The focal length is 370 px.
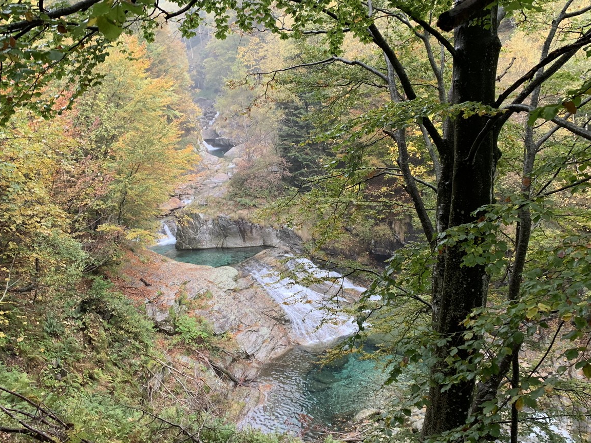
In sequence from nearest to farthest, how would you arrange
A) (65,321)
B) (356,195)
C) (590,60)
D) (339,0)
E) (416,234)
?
1. (339,0)
2. (356,195)
3. (65,321)
4. (590,60)
5. (416,234)

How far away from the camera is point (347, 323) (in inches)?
541

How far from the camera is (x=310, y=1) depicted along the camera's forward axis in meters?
3.22

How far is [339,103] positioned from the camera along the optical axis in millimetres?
5783

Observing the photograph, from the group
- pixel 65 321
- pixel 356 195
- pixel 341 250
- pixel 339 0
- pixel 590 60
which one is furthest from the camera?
pixel 341 250

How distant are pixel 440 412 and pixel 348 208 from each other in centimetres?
346

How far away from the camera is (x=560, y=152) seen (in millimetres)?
4921

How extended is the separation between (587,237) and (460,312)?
1.09 metres

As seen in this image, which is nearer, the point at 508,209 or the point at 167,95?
the point at 508,209

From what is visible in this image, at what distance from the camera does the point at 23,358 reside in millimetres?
6257

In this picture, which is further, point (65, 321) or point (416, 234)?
point (416, 234)

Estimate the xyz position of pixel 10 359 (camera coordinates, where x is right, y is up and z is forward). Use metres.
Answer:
(-4.71, -2.27, 6.03)

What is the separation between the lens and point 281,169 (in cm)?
2119

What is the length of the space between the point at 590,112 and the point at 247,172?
1811 centimetres

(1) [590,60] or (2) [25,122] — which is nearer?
(2) [25,122]

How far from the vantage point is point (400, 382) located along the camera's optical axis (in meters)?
9.25

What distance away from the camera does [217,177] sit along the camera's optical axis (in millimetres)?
26584

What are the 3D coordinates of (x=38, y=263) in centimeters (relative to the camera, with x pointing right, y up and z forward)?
(-495, -81, 708)

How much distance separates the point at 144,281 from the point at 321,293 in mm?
6711

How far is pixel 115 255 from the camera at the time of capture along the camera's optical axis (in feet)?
35.6

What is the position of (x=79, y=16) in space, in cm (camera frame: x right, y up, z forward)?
(-150, 143, 257)

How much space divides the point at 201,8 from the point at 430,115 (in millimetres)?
2146

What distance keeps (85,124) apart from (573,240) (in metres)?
10.8
